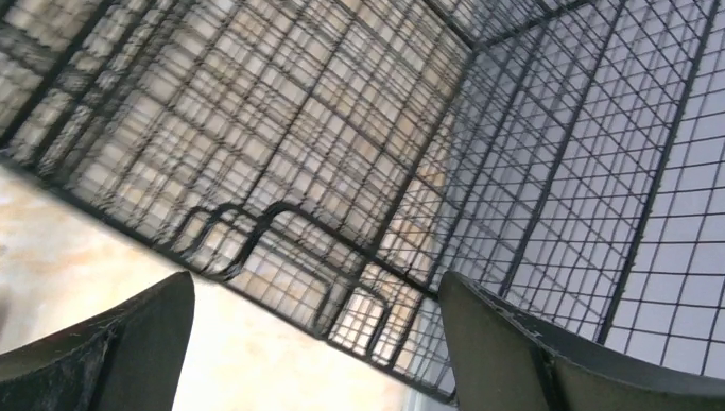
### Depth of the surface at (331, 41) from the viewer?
The surface at (331, 41) sits about 37 cm away.

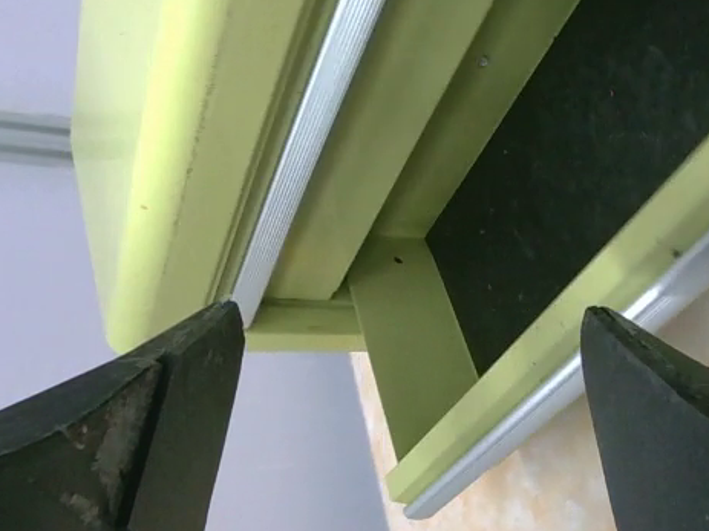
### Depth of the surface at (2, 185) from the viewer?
The surface at (2, 185) sits about 58 cm away.

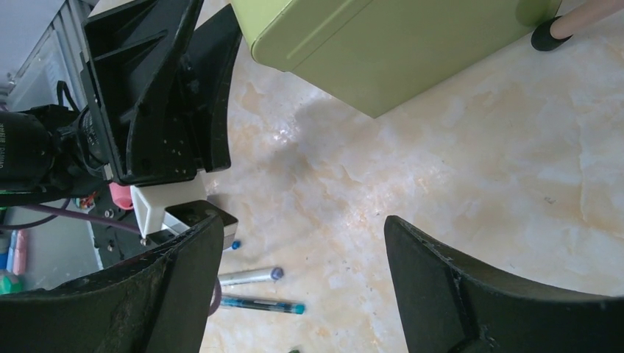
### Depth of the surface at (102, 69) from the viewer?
The surface at (102, 69) sits about 19 cm away.

